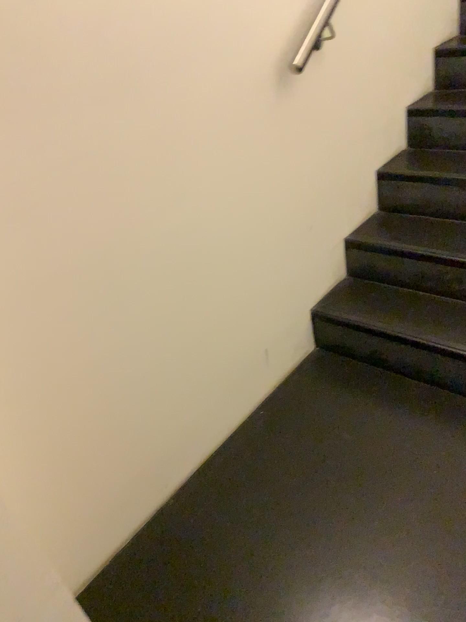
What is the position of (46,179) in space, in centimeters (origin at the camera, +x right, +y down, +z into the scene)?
(-37, -25, 103)

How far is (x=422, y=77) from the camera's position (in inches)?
86.3

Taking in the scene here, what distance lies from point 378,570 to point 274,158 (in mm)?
1160

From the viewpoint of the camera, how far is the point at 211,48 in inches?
50.2

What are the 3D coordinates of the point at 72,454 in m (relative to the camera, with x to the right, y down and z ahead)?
(-0.38, 0.36, 1.25)

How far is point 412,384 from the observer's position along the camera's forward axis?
69.4 inches

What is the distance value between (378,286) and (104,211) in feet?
3.90

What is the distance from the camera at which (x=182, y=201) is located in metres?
1.33

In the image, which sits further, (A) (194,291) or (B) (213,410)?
(B) (213,410)

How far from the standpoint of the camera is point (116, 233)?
1194 mm

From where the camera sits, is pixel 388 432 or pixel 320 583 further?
pixel 388 432

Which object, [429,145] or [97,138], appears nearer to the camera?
[97,138]

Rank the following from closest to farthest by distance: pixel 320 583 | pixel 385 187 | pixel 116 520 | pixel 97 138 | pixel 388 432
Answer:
1. pixel 97 138
2. pixel 320 583
3. pixel 116 520
4. pixel 388 432
5. pixel 385 187

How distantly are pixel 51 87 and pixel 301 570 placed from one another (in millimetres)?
1242

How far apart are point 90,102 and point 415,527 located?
4.20ft

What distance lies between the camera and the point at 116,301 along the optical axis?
124 centimetres

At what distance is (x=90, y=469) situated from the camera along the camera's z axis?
1.30m

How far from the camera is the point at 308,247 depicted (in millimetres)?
1829

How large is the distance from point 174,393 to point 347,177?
3.40ft

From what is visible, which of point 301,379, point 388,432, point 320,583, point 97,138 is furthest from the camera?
point 301,379

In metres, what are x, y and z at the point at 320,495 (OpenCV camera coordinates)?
(0.25, 0.54, 1.47)

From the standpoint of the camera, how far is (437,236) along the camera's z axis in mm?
1897

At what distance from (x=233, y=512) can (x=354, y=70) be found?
4.89 feet
